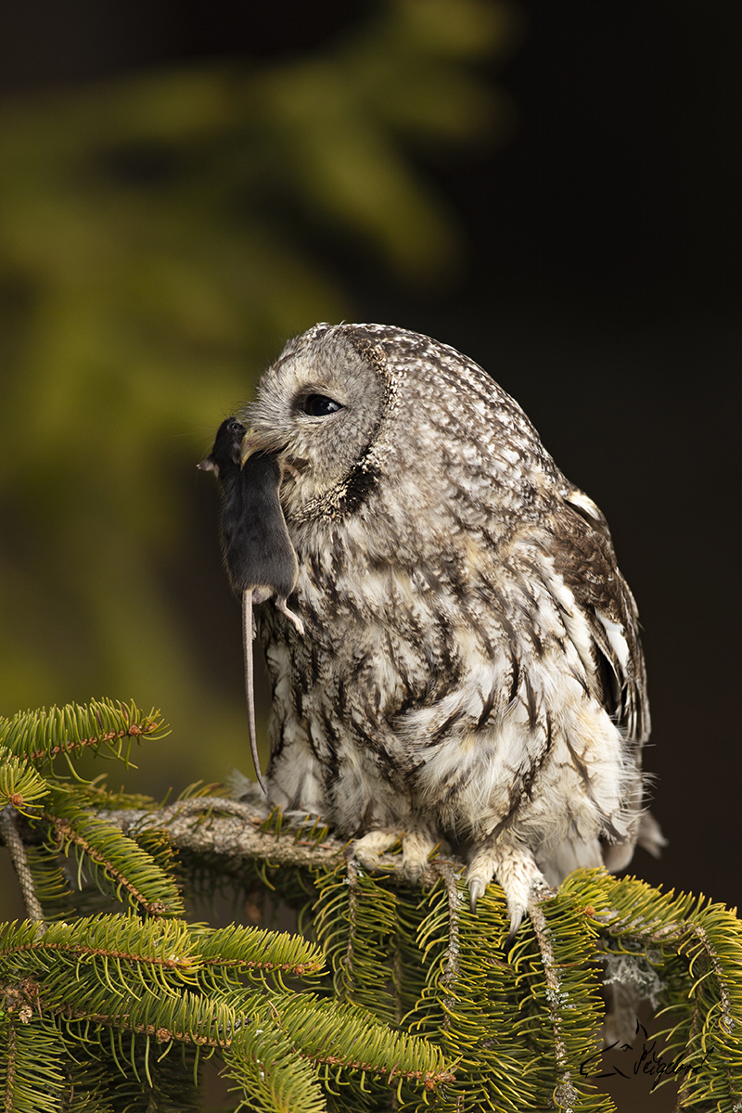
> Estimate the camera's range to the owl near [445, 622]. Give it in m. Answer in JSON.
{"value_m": 0.658}
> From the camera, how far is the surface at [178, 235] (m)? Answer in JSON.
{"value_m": 0.911}
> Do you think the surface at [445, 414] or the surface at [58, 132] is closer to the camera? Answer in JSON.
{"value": "surface at [445, 414]"}
